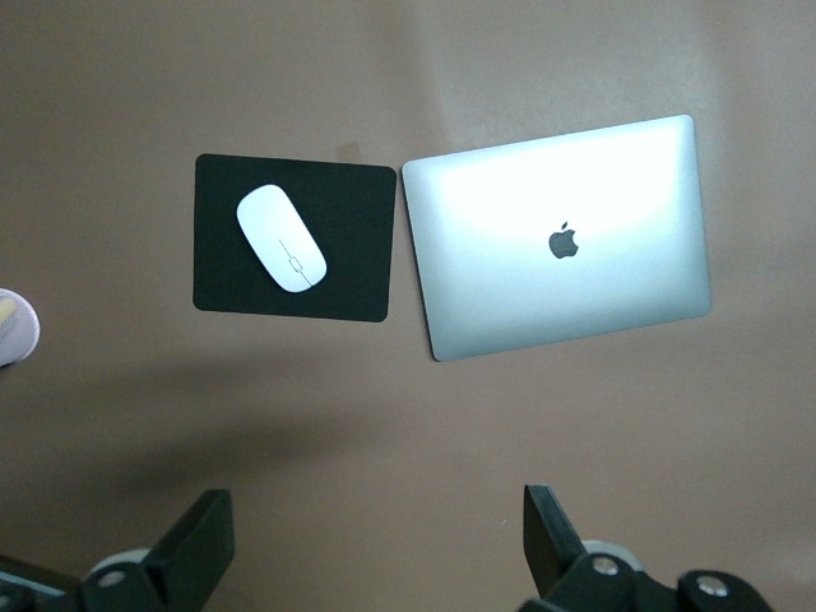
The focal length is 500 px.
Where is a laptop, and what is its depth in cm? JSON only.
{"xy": [556, 239], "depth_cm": 51.4}
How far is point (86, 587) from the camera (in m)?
0.101
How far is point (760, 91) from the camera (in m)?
0.503
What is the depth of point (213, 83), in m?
0.493
